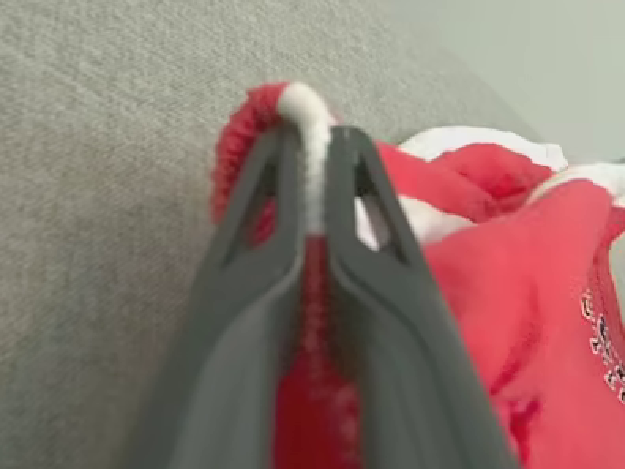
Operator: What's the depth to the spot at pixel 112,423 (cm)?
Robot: Approximately 12.1cm.
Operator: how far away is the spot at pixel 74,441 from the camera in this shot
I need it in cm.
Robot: Approximately 11.4cm.
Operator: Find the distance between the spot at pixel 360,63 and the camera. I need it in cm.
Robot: Approximately 25.1cm.
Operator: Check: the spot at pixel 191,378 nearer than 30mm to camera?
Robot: No.
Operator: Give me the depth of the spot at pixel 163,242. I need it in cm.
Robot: Approximately 14.1cm.
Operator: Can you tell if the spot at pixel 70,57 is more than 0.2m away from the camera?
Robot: No.
